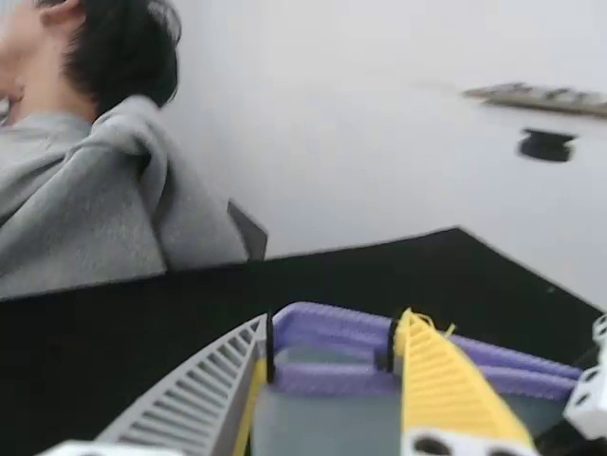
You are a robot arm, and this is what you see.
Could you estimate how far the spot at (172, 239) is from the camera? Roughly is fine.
15in
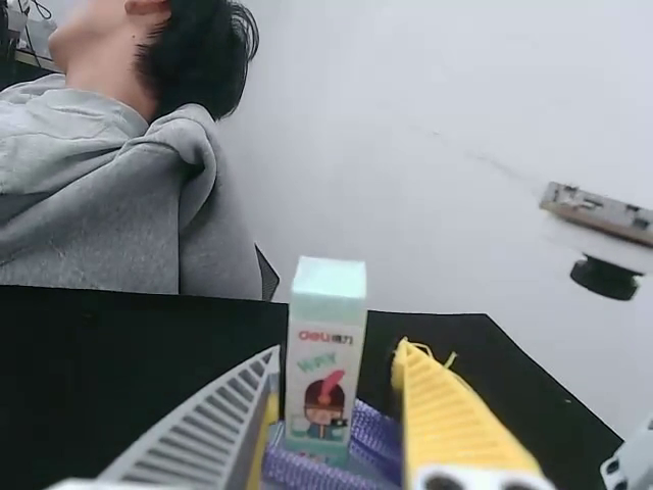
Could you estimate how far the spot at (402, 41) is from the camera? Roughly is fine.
36in
